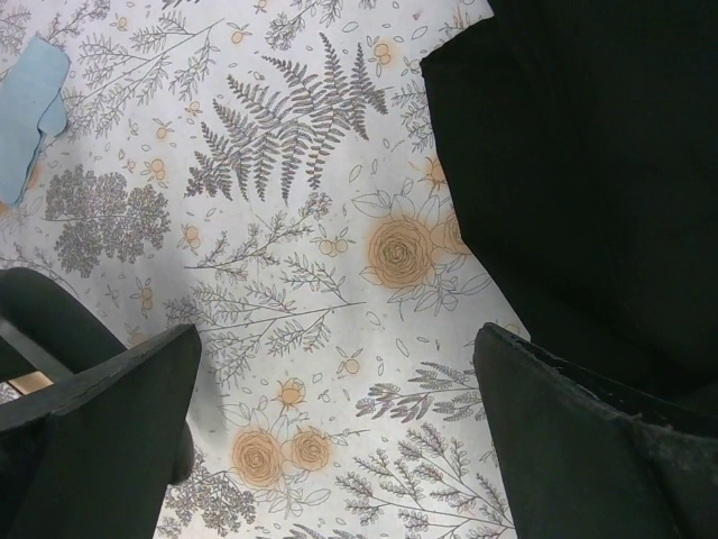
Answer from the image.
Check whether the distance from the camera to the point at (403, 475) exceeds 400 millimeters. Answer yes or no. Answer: No
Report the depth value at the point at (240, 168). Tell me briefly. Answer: I'd estimate 331 millimeters.
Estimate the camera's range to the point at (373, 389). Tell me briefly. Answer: Its depth is about 302 millimeters.
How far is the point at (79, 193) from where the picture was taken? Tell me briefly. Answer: Looks like 380 millimeters.
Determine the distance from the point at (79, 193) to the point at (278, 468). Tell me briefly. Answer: I'd say 266 millimeters.
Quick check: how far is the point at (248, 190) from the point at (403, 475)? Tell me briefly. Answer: Just about 210 millimeters.
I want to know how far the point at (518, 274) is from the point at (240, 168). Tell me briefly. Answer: I'd say 194 millimeters.
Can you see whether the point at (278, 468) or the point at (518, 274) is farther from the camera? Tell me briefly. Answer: The point at (278, 468) is the farther one.
